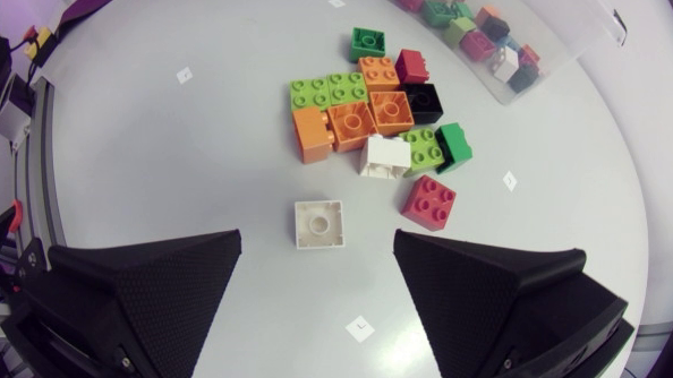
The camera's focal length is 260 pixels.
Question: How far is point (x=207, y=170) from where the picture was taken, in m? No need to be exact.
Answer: It's roughly 0.19 m from the lens.

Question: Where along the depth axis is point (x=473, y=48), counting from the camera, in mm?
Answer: Close to 221 mm.

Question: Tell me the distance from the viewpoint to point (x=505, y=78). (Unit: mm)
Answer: 210 mm from the camera.

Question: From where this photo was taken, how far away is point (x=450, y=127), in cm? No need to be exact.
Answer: 19 cm or so.

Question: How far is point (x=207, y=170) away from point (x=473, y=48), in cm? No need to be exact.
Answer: About 29 cm apart.

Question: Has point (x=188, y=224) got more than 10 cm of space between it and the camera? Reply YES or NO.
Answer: YES.

